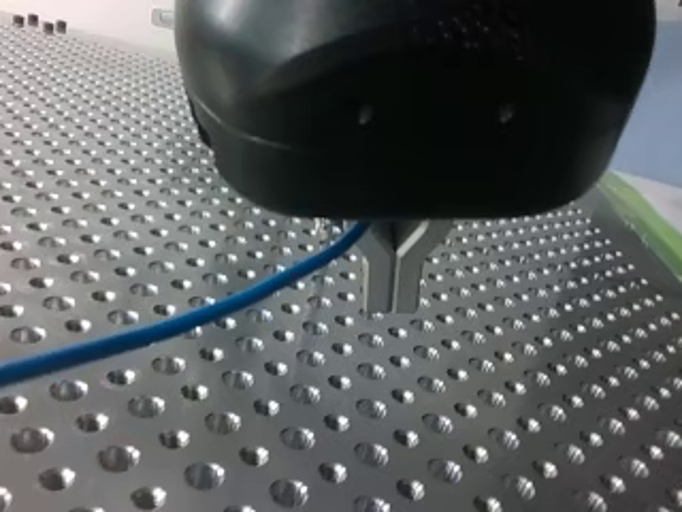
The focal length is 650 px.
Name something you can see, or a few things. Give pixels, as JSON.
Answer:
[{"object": "blue cable", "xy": [137, 338]}]

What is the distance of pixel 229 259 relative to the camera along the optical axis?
0.262 meters

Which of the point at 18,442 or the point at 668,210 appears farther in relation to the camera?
the point at 668,210

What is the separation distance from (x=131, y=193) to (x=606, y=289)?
23.8cm

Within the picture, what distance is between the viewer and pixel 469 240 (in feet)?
1.155

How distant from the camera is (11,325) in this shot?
0.612 feet

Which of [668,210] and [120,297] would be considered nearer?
[120,297]

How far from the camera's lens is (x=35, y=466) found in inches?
5.55

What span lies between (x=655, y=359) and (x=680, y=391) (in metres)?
0.029

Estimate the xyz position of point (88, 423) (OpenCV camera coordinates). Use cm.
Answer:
(-6.3, 4.2, 16.1)

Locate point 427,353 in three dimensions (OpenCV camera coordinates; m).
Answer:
(0.031, 0.035, 0.230)

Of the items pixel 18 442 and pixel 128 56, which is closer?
pixel 18 442

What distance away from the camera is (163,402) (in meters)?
0.170

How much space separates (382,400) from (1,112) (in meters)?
0.292

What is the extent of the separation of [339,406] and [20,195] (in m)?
0.171

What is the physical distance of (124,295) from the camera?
0.707ft

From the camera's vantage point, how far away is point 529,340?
0.834 ft

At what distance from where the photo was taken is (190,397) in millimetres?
181
